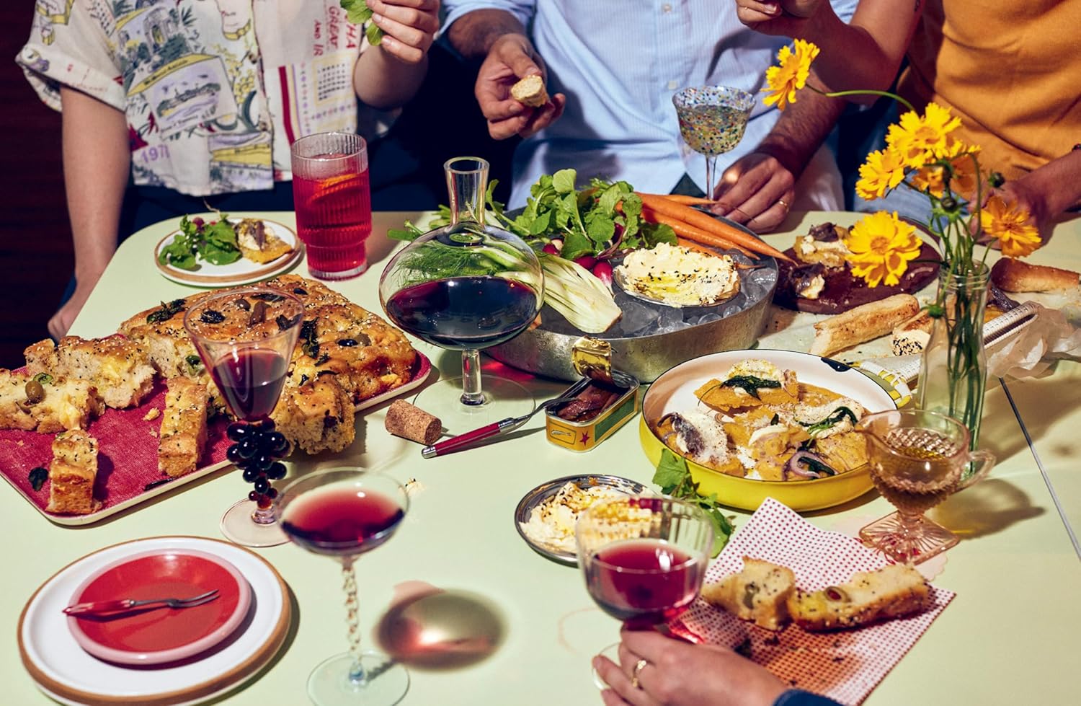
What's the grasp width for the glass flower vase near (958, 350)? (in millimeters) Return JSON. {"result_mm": 55}
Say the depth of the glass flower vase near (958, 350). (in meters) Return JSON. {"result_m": 1.483}
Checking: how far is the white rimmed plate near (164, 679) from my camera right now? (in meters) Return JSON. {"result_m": 1.299}
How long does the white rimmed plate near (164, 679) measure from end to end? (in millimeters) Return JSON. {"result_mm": 228}
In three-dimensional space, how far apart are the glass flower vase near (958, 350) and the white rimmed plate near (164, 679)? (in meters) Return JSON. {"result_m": 0.774}
